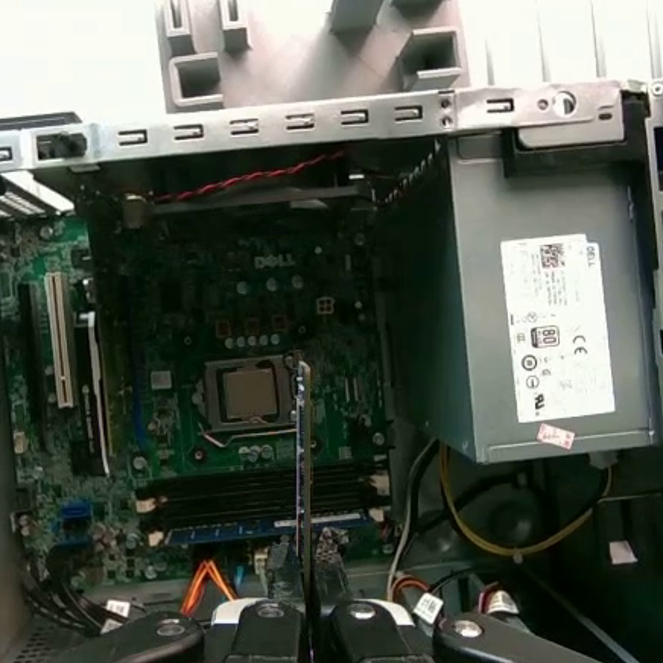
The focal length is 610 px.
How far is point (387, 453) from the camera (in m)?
0.396
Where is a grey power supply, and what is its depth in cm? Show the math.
Position in the image: (526, 326)
Endpoints: (507, 178), (537, 455)
Apparent span = sqrt((537 - 507)^2 + (455 - 178)^2) = 279 px
Real span: about 11.8 cm
Depth = focal length * real span / apparent span = 610 * 11.8 / 279 = 25.8 cm
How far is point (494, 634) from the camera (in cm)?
10.4
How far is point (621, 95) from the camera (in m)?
0.244
